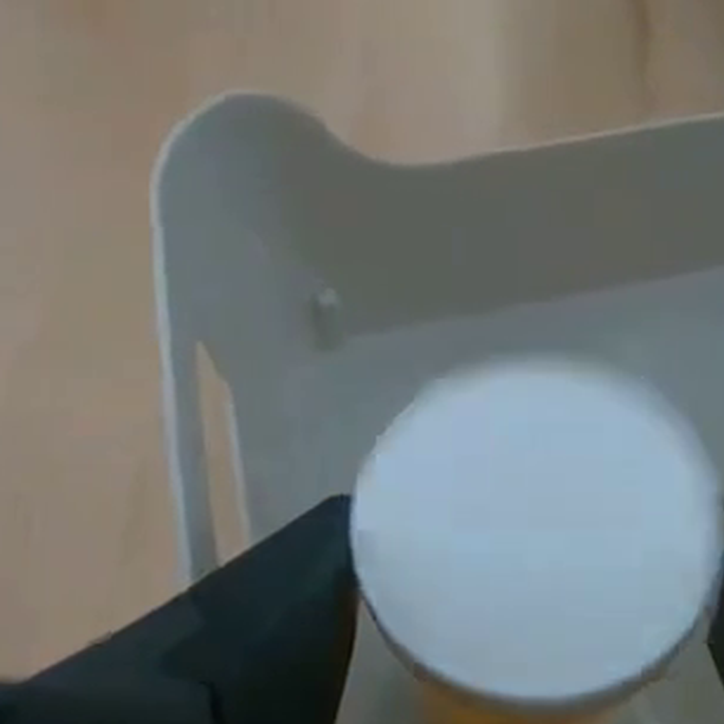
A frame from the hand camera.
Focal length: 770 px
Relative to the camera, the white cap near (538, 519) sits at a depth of 0.09 metres.
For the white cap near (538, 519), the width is 0.04 metres.
